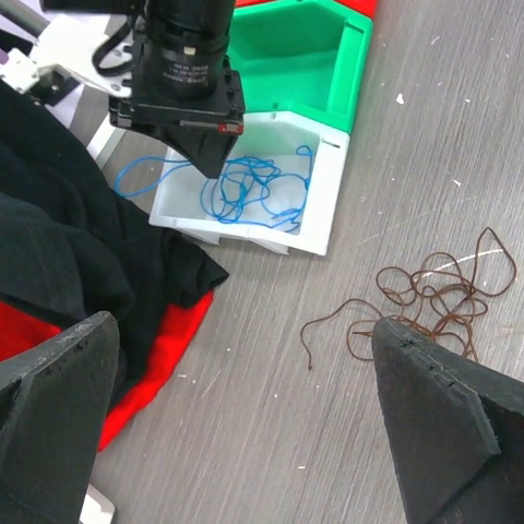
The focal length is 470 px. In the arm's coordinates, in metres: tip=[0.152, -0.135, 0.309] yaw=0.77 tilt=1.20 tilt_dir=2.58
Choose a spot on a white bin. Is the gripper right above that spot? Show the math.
White bin: at (278, 131)
Spot straight below the gripper: (429, 364)
Gap right in the picture ~ -0.108 m
Gap up in the picture ~ 0.222 m
Picture right, in the arm's axes = (cos(yaw), sin(yaw)) = (cos(0.77), sin(0.77)) = (0.718, 0.696)
Picture up, in the arm's axes = (-sin(yaw), cos(yaw)) = (-0.696, 0.718)
Move = gap right * picture right + gap up * picture up = -0.108 * (0.718, 0.696) + 0.222 * (-0.696, 0.718) = (-0.232, 0.084) m
Target = tip + move = (0.152, -0.135) + (-0.232, 0.084) = (-0.080, -0.051) m
Distance to move = sqrt((-0.232)**2 + 0.084**2) = 0.247 m
Lined up (within 0.02 m)? 0.247 >= 0.02, so no
